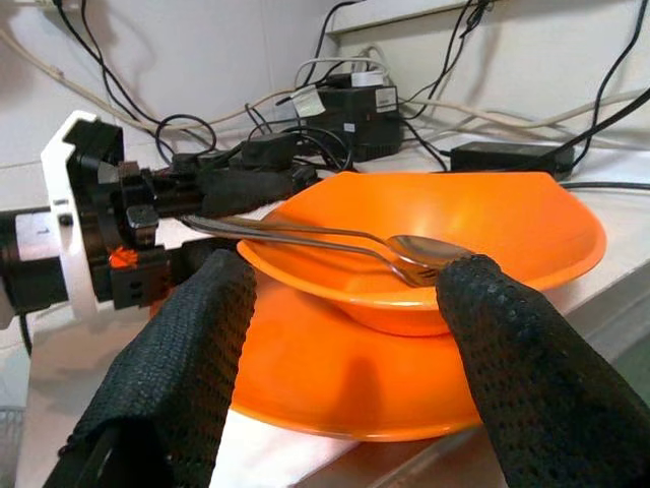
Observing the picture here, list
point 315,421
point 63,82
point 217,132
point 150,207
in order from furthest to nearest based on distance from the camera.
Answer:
point 217,132, point 63,82, point 150,207, point 315,421

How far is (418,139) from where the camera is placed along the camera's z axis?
0.602 m

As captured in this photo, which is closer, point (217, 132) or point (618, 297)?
point (618, 297)

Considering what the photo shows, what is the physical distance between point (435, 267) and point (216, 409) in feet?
0.626

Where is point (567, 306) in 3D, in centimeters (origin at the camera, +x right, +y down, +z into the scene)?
(14.9, 4.0, 24.7)

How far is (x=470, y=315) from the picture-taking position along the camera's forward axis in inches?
3.34

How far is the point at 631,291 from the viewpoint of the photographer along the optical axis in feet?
0.838

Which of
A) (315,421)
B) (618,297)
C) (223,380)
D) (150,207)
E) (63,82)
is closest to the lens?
(223,380)

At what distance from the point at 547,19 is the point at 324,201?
1.237 feet

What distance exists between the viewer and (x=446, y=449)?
0.161m

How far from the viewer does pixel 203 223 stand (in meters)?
0.204

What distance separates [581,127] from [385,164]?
0.259m

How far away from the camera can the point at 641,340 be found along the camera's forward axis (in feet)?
0.728

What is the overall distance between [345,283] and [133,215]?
13.6 centimetres

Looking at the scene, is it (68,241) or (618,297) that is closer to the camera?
(68,241)

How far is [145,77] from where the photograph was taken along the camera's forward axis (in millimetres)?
650

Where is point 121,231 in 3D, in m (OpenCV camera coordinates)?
(-0.097, -0.005, 0.192)

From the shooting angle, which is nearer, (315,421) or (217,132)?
(315,421)

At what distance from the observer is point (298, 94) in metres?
0.647

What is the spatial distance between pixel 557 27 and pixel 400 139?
0.265m

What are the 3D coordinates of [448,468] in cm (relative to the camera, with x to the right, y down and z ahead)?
(4.7, 8.7, 15.4)

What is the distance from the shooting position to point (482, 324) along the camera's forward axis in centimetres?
8.0

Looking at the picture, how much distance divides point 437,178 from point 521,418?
0.260 m
